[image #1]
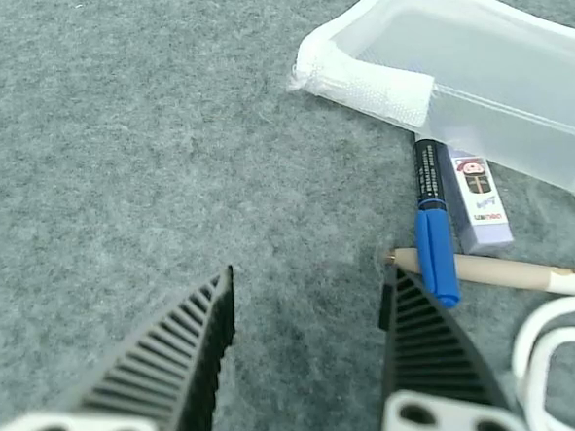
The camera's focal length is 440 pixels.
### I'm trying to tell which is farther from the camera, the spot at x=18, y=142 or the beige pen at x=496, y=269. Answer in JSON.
{"estimate": "spot at x=18, y=142"}

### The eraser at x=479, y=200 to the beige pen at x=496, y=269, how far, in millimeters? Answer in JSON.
{"estimate_mm": 30}

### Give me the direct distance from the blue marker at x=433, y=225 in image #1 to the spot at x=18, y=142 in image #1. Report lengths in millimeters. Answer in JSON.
{"estimate_mm": 213}

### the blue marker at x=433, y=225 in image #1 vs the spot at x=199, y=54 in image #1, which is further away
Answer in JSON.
{"estimate": "spot at x=199, y=54 in image #1"}

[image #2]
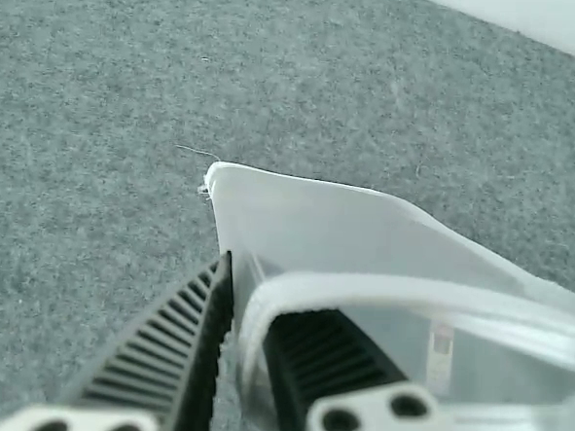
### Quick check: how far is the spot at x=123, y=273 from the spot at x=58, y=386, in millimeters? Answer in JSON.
{"estimate_mm": 73}

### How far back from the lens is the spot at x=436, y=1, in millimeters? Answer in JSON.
{"estimate_mm": 486}

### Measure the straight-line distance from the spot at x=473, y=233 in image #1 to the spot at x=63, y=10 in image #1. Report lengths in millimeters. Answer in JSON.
{"estimate_mm": 285}

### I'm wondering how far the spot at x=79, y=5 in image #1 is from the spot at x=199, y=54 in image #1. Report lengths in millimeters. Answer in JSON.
{"estimate_mm": 102}

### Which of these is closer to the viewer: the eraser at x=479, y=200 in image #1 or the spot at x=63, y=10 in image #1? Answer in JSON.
{"estimate": "eraser at x=479, y=200 in image #1"}

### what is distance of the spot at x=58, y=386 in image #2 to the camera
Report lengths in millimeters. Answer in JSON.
{"estimate_mm": 249}

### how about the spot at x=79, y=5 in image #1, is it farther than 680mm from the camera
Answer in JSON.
{"estimate": false}

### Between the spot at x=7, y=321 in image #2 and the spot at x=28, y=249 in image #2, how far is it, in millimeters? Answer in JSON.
{"estimate_mm": 46}

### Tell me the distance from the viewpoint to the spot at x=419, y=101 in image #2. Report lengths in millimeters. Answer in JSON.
{"estimate_mm": 412}

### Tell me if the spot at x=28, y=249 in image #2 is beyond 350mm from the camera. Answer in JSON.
{"estimate": false}

